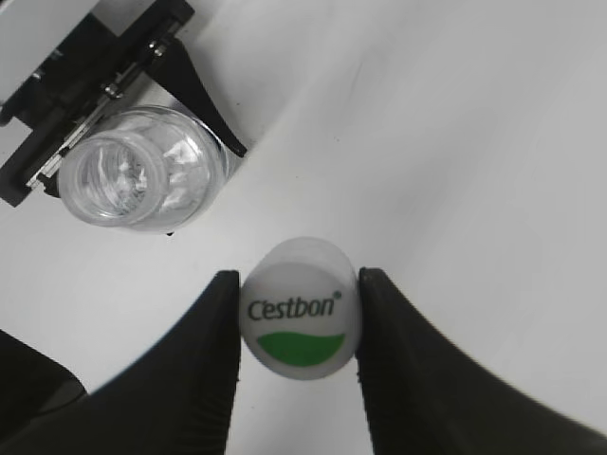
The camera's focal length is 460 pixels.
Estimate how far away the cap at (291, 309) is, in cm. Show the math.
Physical span ≈ 2.8 cm
Endpoints: (240, 309), (359, 309)
Span in the image = 359 - 240 = 119 px
Distance = focal length · physical span / span in the image = 460 · 2.8 / 119 = 10.8 cm
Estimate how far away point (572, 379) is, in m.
0.364
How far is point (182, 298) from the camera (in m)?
0.330
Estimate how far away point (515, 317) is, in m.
0.349
